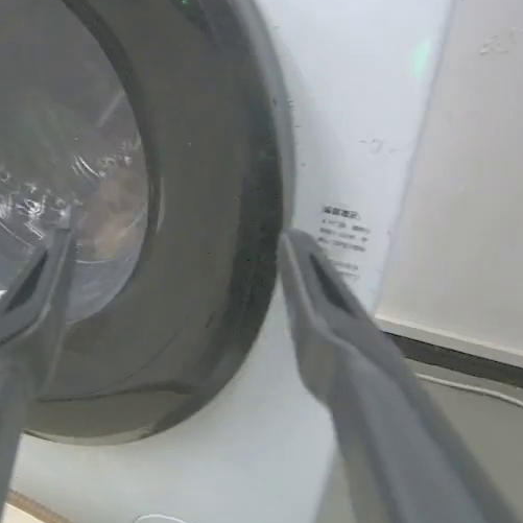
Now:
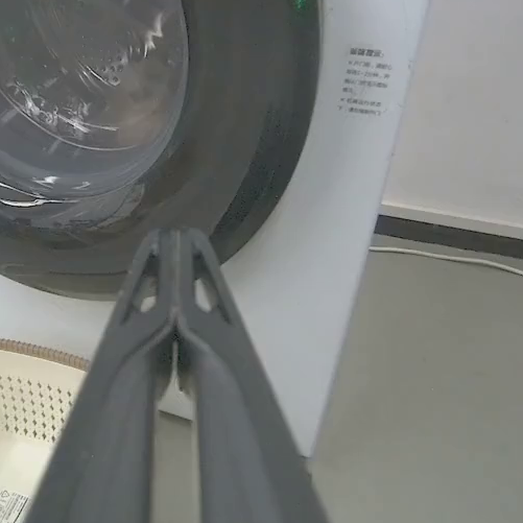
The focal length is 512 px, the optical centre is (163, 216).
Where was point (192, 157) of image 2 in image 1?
[148, 305]
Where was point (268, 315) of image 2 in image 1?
[234, 473]
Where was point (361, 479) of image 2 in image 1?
out of view
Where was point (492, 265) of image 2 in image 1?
[497, 395]
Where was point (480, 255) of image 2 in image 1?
[485, 382]
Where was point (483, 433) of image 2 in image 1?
out of view
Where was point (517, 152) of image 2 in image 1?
out of view
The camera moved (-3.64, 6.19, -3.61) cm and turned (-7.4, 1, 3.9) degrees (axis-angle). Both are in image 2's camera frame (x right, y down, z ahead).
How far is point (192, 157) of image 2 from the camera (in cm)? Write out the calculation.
Same point in image 1: (148, 305)
Lens distortion: small
With the camera's turn undone = (148, 305) rotated by (7.4, -1, -3.9) degrees = (143, 239)
Disparity in y = 239 - 157 = 82 px
Pixels from centre = 239 - 216 = 23 px
Depth = (focal length * move down - pixels from centre * move ahead) / disparity = (512 * 6.19 - 23 * (-3.61)) / 82 = (3169.28 - (-83.03)) / 82 = 3252.31 / 82 = 39.7 cm
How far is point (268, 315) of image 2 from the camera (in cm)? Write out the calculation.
Same point in image 1: (234, 473)
Lens distortion: small
With the camera's turn undone = (234, 473) rotated by (7.4, -1, -3.9) degrees = (236, 390)
Disparity in y = 390 - 315 = 75 px
Pixels from centre = 390 - 216 = 174 px
Depth = (focal length * move down - pixels from centre * move ahead) / disparity = (512 * 6.19 - 174 * (-3.61)) / 75 = (3169.28 - (-628.14)) / 75 = 3797.42 / 75 = 50.6 cm
